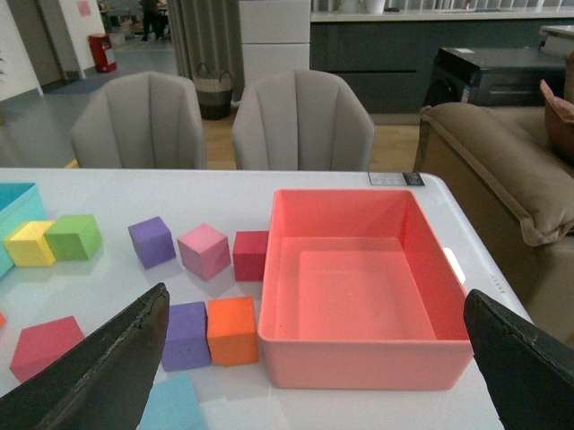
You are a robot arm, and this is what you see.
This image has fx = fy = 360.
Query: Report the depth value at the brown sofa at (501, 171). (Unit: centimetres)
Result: 109.5 cm
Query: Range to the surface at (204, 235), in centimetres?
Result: 59.9 cm
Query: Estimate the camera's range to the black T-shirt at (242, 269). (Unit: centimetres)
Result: black T-shirt not visible
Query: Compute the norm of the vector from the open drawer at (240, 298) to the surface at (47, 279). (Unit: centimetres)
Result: no open drawer in view
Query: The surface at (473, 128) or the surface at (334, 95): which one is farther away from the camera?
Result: the surface at (473, 128)
